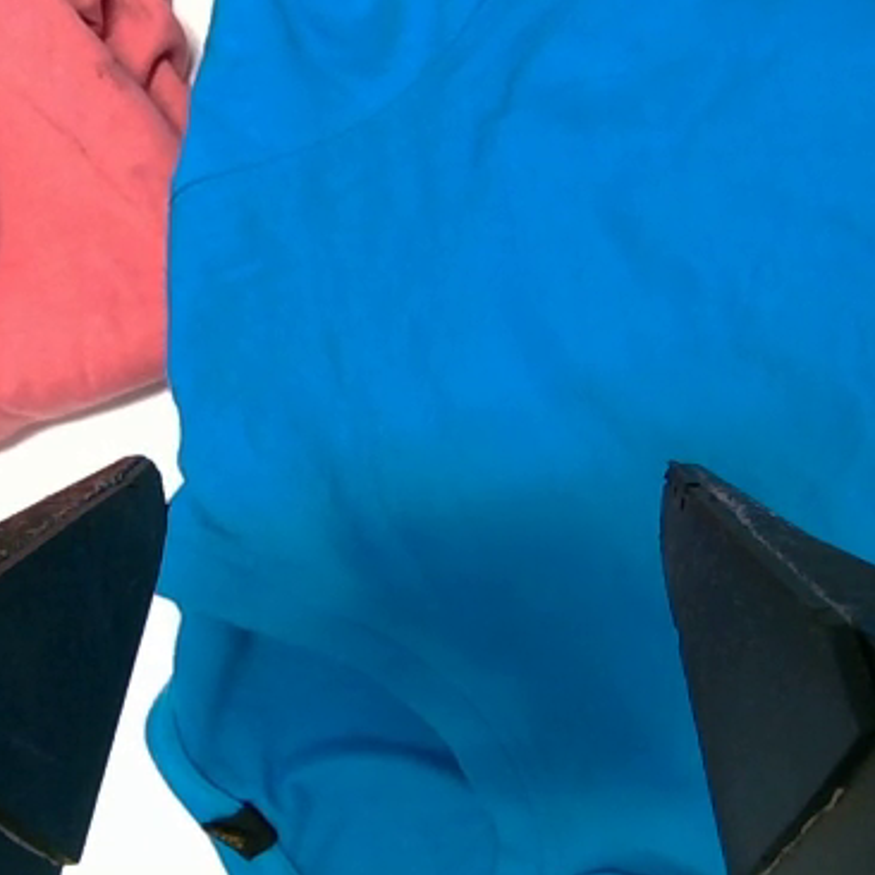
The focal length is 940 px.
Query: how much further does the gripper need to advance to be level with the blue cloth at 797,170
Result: Roughly 6 inches
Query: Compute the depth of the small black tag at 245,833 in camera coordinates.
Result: Roughly 11 inches
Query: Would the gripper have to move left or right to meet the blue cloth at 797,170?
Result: Right
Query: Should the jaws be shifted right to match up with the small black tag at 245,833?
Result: No
